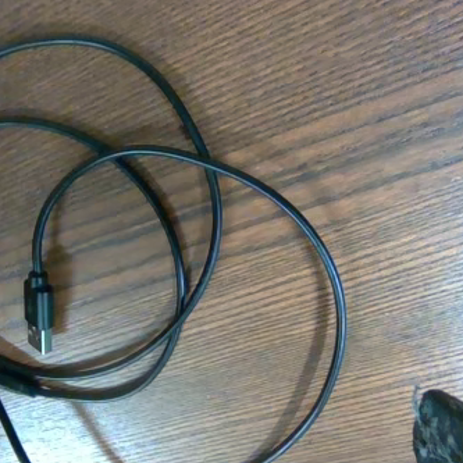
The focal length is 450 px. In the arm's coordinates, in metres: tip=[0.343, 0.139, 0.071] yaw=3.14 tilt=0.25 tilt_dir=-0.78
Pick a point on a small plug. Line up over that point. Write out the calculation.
Small plug: at (36, 288)
Where the gripper would land: (241, 283)
Error right in the picture ≈ -0.080 m
Error up in the picture ≈ -0.004 m
Picture right, in the arm's axes = (cos(yaw), sin(yaw)) = (cos(3.14), sin(3.14)) = (-1.000, 0.002)
Picture up, in the arm's axes = (-sin(yaw), cos(yaw)) = (-0.002, -1.000)
Move = error right × picture right + error up × picture up = -0.080 × (-1.000, 0.002) + (-0.004) × (-0.002, -1.000) = (0.080, 0.004) m
New position = tip + move = (0.343, 0.139) + (0.080, 0.004) = (0.423, 0.143) m
Distance to move = √(0.080² + 0.004²) = 0.080 m
Lined up before the move (within 0.02 m)? 0.080 ≥ 0.02, so no
